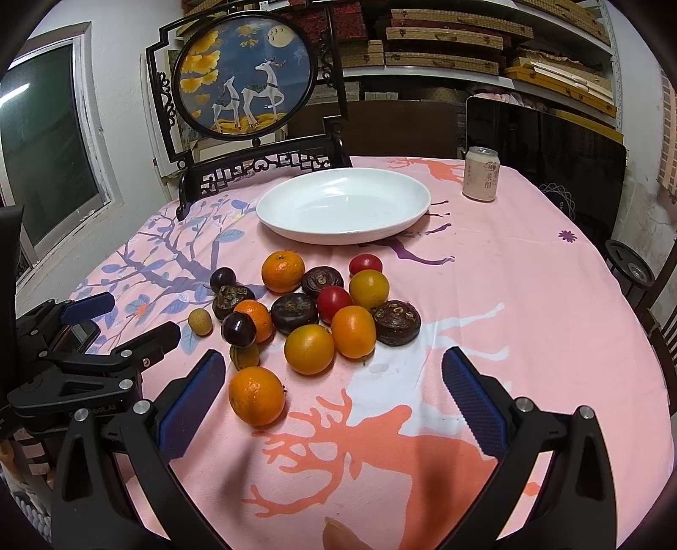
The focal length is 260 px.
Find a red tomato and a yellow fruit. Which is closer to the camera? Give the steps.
Red tomato: pixel (332, 298), depth: about 21.8 cm
Yellow fruit: pixel (309, 346), depth: about 17.6 cm
Depths: 17.6 < 21.8
Closer: yellow fruit
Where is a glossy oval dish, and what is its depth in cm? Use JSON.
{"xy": [337, 205], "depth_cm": 40.2}
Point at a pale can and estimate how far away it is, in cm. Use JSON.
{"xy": [482, 165], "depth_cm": 35.5}
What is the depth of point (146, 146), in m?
1.017
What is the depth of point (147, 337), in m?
0.118
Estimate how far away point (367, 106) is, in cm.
101.3
